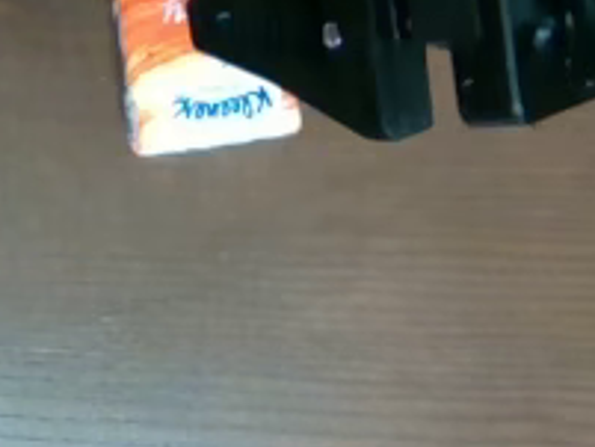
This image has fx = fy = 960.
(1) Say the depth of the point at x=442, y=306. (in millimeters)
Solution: 348mm.
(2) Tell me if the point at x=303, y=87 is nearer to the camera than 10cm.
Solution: No.
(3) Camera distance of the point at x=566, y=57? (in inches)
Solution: 8.6in.
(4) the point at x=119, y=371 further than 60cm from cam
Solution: No.
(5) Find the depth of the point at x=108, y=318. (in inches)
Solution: 12.6in.
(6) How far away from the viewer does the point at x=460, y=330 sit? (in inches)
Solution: 13.8in.
